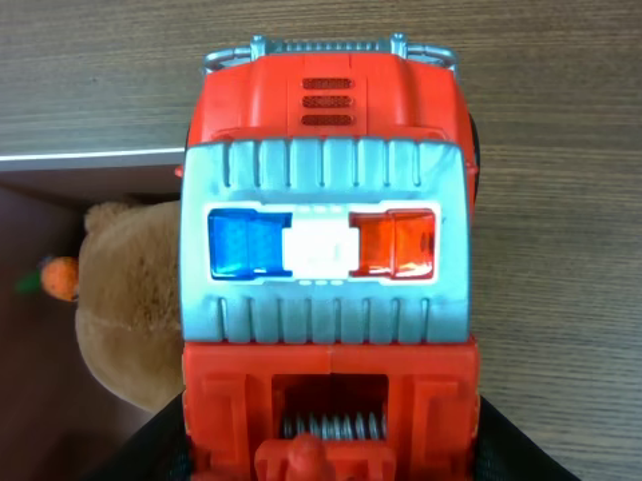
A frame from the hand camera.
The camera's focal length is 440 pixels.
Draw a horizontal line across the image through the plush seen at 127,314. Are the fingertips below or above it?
In the image, the fingertips are below the plush seen at 127,314.
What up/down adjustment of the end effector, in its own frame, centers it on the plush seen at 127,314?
Move the gripper 23 millimetres down.
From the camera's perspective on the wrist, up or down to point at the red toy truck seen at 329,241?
Move up in the image.
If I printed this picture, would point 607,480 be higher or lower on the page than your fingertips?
Point 607,480 is lower in the picture.
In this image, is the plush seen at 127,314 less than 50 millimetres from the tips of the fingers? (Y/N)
N
